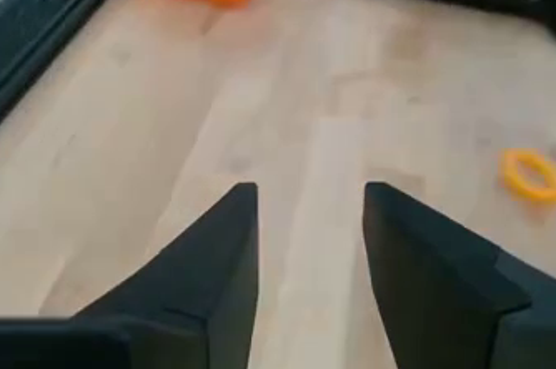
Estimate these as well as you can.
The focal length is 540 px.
Prompt: Tell me how much farther the gripper must advance to line up with the orange-yellow keychain at [523, 160]. Measure in inches. Number only.
Response: 13

Prompt: Please say if the orange-yellow keychain at [523, 160] is on the left or right of the tool.
Response: right

